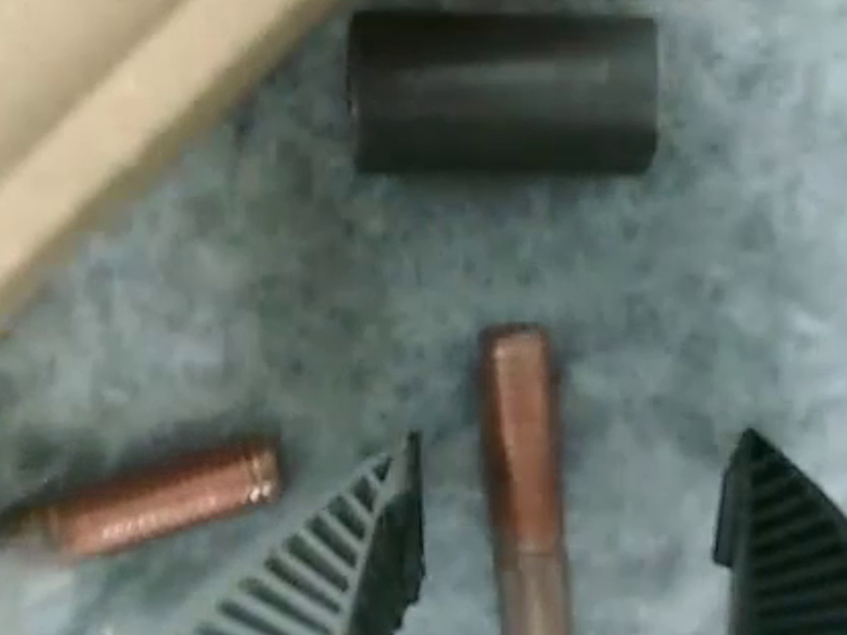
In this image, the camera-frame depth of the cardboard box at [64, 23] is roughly 4.4 inches.
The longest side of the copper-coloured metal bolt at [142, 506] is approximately 1.2 inches.
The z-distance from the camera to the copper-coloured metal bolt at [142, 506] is 4.7 inches.
